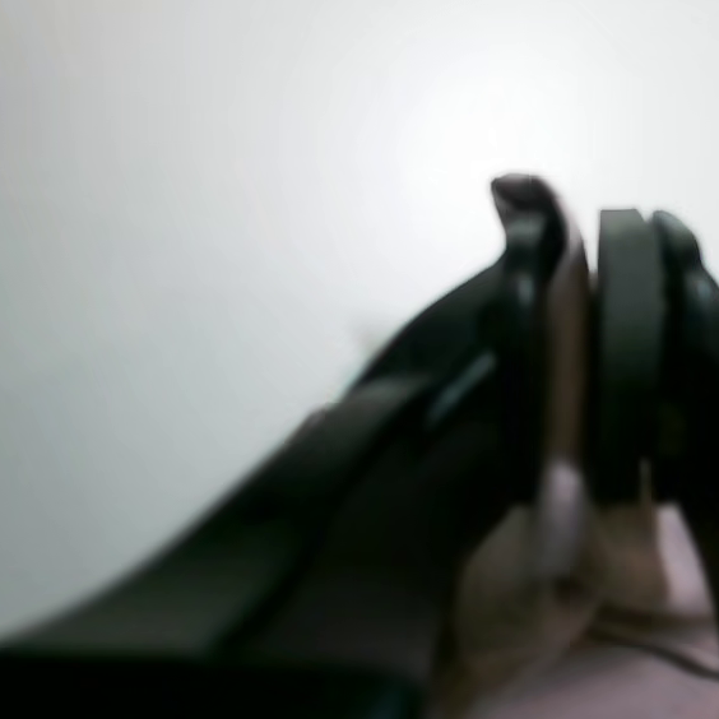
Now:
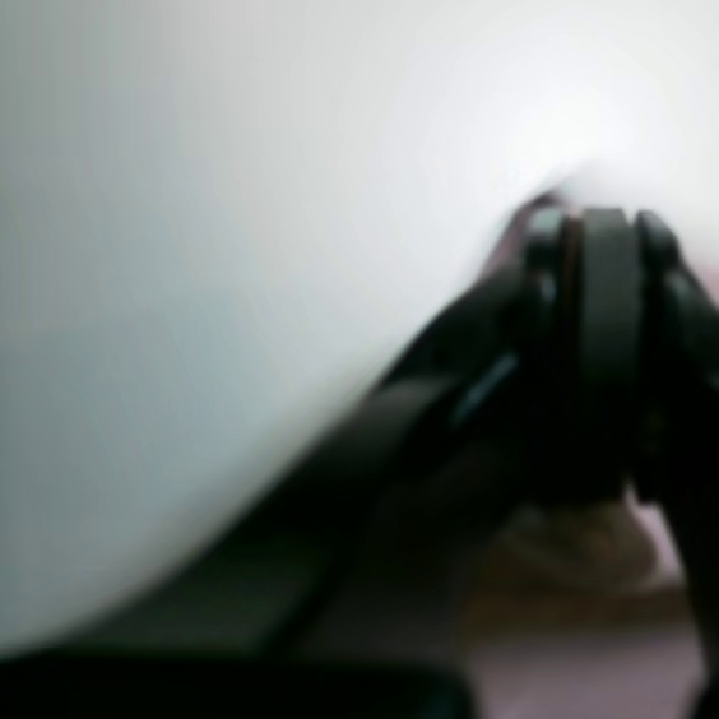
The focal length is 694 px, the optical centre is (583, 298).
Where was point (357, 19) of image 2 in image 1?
[26, 183]
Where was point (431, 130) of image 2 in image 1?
[129, 308]
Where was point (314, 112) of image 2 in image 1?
out of view
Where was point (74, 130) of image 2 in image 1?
out of view
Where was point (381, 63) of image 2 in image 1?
[60, 233]
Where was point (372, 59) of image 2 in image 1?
[48, 230]
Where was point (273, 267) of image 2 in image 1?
out of view
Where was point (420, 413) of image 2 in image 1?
on the gripper
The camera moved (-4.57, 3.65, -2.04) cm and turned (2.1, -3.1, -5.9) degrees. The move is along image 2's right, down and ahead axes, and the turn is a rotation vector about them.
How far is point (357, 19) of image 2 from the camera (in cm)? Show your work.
Match in image 1: (26, 183)
Lens distortion: small
With the camera's turn undone = (26, 183) rotated by (-2.1, 3.1, 5.9) degrees = (101, 161)
Parallax in x = 101 - 357 = -256 px
Pixels from centre = 101 - 583 = -482 px
Depth = (focal length · move right - pixels from centre · move ahead) / parallax = (694 · (-4.57) - (-482) · (-2.04)) / (-256) = (-3171.58 - 983.28) / (-256) = -4154.86 / (-256) = 16.2 cm
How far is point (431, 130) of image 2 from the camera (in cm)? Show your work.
Match in image 1: (129, 308)
Lens distortion: small
With the camera's turn undone = (129, 308) rotated by (-2.1, 3.1, 5.9) degrees = (181, 289)
Parallax in x = 181 - 431 = -250 px
Pixels from centre = 181 - 583 = -402 px
Depth = (focal length · move right - pixels from centre · move ahead) / parallax = (694 · (-4.57) - (-402) · (-2.04)) / (-250) = (-3171.58 - 820.08) / (-250) = -3991.66 / (-250) = 16.0 cm
